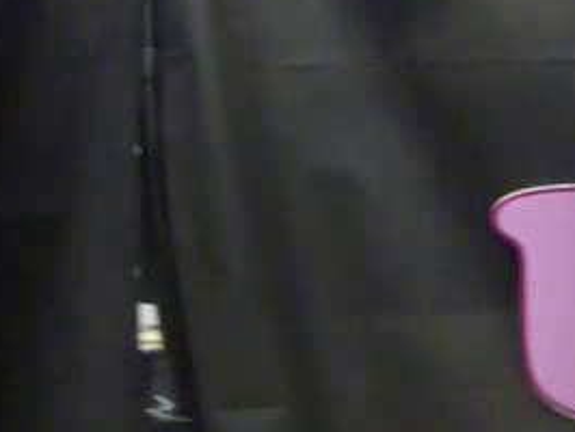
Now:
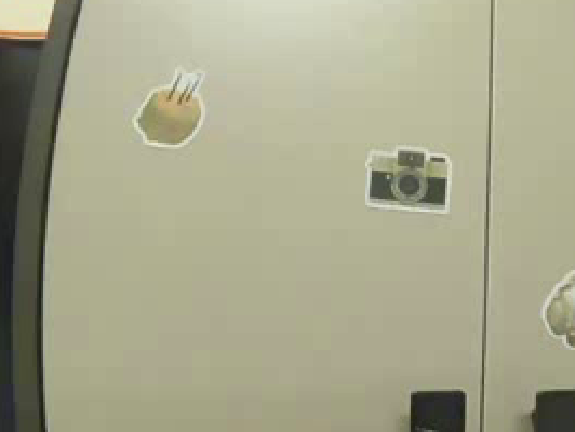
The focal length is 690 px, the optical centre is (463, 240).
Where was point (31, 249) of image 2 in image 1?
out of view
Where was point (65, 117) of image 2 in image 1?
out of view
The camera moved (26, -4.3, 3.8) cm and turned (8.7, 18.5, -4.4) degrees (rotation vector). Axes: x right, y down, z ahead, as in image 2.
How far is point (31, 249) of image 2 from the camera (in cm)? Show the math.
Same point in image 1: out of view, so can't triangulate
Estimated depth ≈ 32.5 cm
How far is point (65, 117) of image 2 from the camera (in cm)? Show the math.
Same point in image 1: out of view, so can't triangulate
Estimated depth ≈ 33.5 cm
